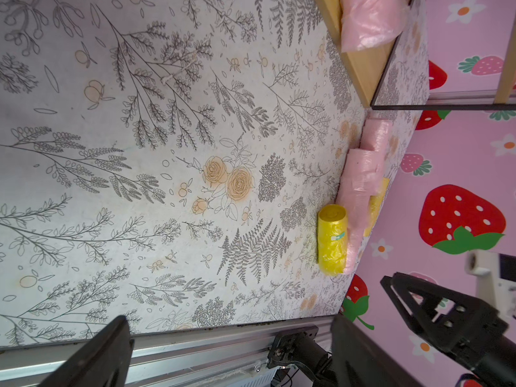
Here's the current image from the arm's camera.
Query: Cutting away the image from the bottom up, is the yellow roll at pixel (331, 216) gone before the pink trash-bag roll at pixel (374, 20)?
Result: yes
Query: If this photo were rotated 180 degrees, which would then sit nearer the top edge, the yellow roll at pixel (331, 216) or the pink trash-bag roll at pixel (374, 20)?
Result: the yellow roll
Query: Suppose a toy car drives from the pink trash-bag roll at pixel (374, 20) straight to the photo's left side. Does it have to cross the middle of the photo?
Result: yes
